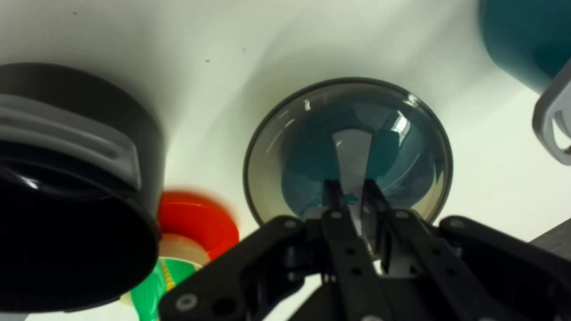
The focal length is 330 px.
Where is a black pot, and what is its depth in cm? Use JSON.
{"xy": [82, 144], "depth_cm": 12.0}
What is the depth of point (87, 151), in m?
0.123
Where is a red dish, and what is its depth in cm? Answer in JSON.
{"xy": [193, 216], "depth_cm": 24.8}
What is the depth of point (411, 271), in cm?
10.0
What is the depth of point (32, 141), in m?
0.116
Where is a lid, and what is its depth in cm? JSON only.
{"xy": [351, 130], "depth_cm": 17.5}
